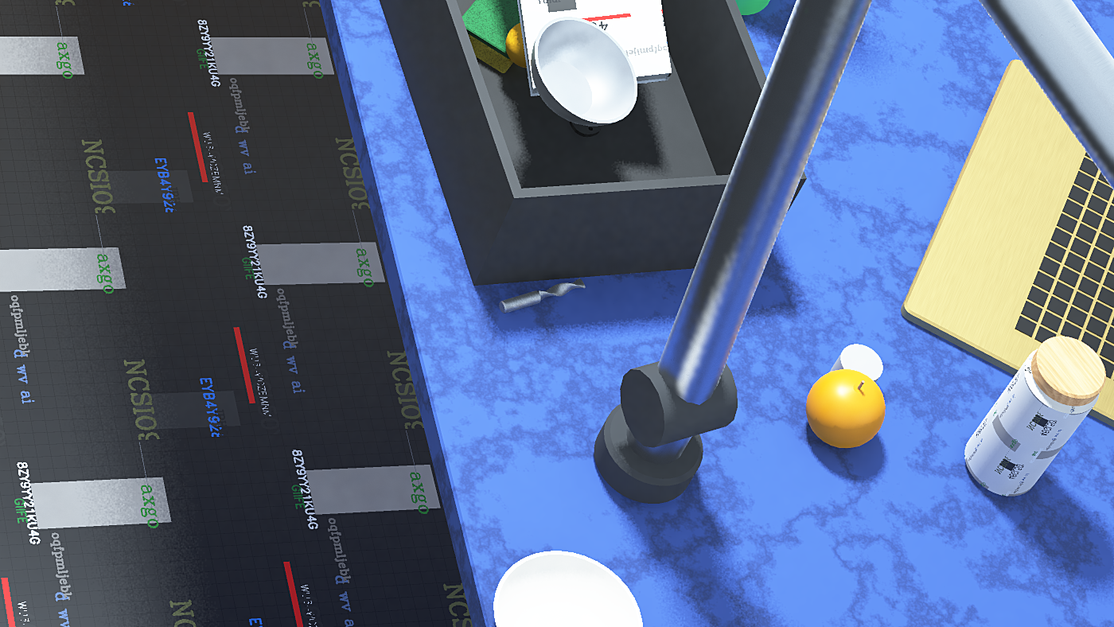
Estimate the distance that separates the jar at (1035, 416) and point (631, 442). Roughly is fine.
1 foot.
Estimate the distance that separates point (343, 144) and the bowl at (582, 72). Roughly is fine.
4 feet.
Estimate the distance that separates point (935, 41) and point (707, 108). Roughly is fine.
1 foot.
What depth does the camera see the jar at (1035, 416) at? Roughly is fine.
8 feet.
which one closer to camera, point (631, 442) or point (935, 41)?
Point (631, 442).
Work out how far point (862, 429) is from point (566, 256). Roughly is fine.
1 foot.
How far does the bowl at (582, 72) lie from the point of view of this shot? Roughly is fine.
9 feet.
